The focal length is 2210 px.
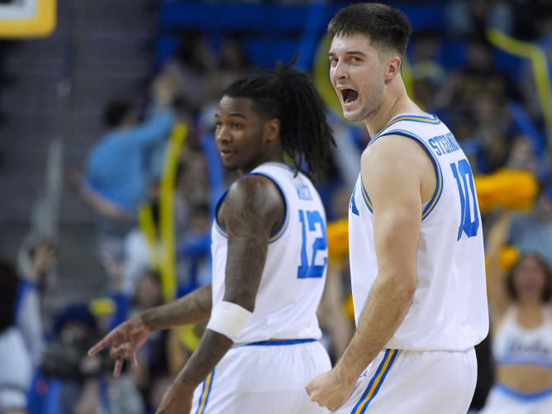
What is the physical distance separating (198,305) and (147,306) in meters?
8.19

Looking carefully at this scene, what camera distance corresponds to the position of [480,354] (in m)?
16.5

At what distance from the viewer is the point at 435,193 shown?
690 centimetres

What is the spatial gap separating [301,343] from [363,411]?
5.95ft

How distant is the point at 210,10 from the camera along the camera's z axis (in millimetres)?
26710

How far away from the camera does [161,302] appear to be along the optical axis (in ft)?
56.6

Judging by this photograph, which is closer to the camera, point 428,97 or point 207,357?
point 207,357

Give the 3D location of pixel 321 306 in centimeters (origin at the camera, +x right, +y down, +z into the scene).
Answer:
(33, 73, 1624)

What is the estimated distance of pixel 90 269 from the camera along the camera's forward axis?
74.7 ft

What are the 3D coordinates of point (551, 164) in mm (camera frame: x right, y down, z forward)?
(2870, -439, 22994)

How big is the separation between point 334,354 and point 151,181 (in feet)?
18.1

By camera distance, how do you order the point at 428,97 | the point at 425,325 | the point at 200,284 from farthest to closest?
the point at 428,97
the point at 200,284
the point at 425,325

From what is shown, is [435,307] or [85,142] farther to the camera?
[85,142]

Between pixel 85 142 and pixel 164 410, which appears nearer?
pixel 164 410

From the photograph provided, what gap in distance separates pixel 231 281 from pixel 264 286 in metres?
0.50

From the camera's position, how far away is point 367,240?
714 centimetres

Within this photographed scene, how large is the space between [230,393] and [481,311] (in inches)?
55.4

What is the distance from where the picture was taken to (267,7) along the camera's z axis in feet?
88.9

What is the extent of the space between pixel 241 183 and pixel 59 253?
1453cm

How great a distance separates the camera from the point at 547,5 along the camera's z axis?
90.7 ft

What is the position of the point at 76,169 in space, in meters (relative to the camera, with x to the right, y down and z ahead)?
(-2.13, -0.40, 23.71)

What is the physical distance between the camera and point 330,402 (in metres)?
6.87

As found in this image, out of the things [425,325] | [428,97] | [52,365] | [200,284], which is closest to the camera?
[425,325]
